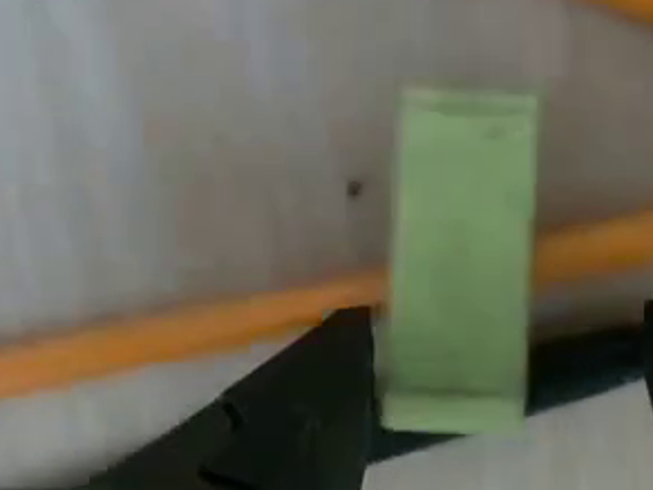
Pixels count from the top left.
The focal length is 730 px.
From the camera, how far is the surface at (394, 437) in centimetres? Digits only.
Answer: 12.0
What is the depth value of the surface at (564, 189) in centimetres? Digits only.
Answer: 11.1
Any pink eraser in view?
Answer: No
